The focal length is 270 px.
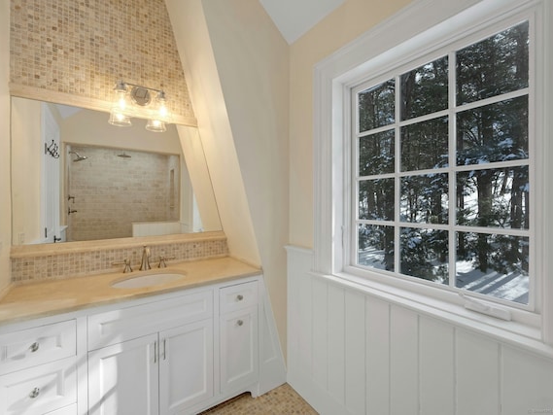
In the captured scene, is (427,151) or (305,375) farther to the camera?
(305,375)

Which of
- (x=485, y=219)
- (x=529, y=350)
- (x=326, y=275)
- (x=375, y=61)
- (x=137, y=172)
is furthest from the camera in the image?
(x=137, y=172)

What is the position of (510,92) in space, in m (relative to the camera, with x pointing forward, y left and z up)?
(1.04, -0.88, 0.43)

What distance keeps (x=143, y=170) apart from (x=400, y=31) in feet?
5.93

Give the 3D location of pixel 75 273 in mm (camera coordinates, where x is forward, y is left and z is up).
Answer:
(1667, 1254, -413)

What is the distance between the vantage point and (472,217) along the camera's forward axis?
1.15m

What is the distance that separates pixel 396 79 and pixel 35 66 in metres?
2.06

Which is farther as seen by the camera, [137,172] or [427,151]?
[137,172]

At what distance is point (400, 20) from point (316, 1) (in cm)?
59

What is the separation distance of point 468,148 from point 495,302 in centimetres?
63

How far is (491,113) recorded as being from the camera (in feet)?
3.60

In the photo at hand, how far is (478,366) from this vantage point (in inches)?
40.3

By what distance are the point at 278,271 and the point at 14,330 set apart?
4.56 ft

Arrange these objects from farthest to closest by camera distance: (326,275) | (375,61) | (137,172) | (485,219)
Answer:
(137,172) → (326,275) → (375,61) → (485,219)

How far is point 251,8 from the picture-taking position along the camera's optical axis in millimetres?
1717

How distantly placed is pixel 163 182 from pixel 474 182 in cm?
194

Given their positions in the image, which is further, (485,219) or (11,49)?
(11,49)

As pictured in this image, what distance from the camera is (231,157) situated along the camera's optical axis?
1.79 m

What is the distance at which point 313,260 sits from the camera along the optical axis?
68.4 inches

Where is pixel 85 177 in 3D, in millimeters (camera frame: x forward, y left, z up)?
(1810, 1295, 203)

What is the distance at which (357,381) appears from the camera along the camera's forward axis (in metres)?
1.48

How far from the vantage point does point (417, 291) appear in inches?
51.6

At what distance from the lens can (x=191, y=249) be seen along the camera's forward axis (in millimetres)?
2098
